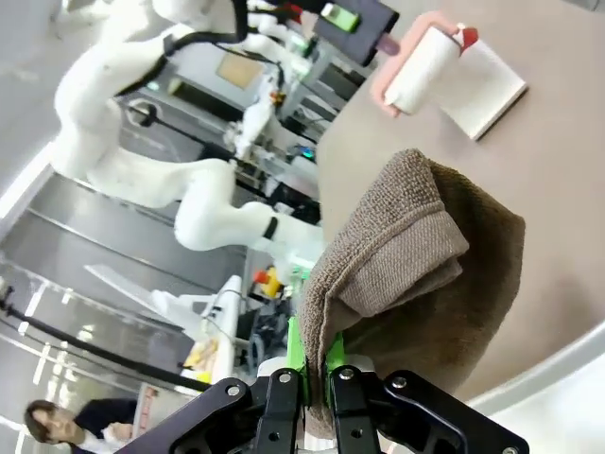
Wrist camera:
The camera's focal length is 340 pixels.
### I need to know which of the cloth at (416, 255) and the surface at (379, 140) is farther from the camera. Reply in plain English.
Of the cloth at (416, 255) and the surface at (379, 140), the more remote from the camera is the surface at (379, 140).

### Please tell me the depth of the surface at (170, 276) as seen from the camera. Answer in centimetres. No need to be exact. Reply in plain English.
The z-distance from the camera to the surface at (170, 276) is 324 centimetres.

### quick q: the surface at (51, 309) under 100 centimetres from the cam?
Nope

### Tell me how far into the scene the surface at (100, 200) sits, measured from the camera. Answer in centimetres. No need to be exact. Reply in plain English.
Looking through the camera, the surface at (100, 200) is about 312 centimetres away.

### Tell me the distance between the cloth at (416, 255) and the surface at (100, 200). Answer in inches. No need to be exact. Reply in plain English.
The cloth at (416, 255) and the surface at (100, 200) sit about 145 inches from each other.

